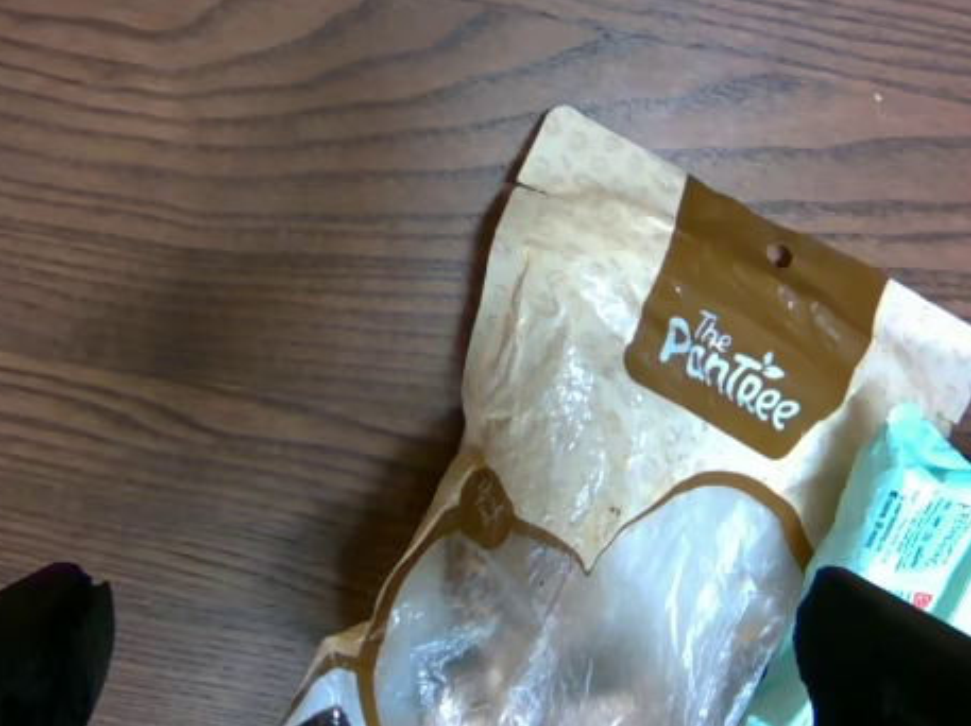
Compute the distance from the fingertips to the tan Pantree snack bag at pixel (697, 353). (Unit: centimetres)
11.8 cm
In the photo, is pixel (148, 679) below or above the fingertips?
below
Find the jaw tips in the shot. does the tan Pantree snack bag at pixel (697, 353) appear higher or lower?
higher
